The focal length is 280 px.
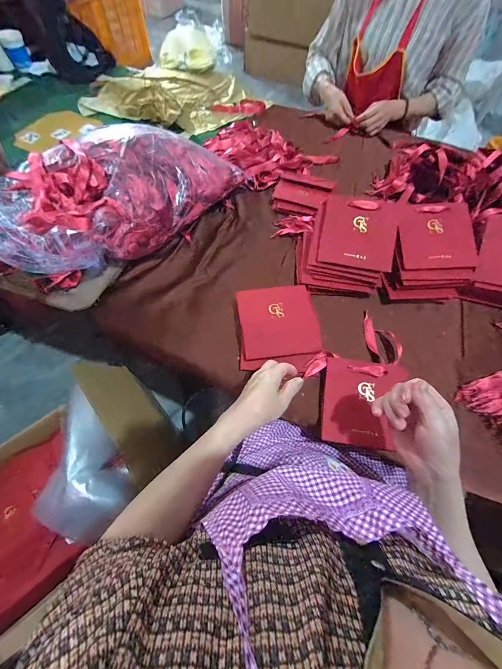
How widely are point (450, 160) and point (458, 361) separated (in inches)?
18.52

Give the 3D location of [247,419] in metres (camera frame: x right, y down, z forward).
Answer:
(-0.004, 0.112, 0.367)

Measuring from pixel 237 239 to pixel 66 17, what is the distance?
1085 mm

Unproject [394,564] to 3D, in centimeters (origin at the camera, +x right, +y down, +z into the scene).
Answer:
(11.6, 18.6, 22.5)

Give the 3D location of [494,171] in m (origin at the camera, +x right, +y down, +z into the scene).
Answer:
(0.577, -0.386, 0.660)

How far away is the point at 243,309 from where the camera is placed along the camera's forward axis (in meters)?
0.53

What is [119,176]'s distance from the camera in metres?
0.54

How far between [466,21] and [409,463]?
1147 millimetres

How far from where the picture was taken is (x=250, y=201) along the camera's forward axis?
28.56 inches

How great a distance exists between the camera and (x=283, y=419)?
1.678 ft

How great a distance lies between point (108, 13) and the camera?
5.570 ft

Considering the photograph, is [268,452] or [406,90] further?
[406,90]

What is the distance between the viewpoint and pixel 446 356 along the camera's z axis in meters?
0.54

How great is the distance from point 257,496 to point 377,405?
201 mm

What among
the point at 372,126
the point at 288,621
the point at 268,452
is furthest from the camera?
the point at 372,126

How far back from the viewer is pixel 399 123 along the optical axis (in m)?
0.93

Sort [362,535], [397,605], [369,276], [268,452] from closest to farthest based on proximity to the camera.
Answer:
1. [397,605]
2. [362,535]
3. [268,452]
4. [369,276]

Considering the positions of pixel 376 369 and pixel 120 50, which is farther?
pixel 120 50

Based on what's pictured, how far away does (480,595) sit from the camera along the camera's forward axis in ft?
0.67

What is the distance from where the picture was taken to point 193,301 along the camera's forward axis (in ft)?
1.96

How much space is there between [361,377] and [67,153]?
0.69m

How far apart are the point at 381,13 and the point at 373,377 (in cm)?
105.7

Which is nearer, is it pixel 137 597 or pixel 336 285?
pixel 137 597
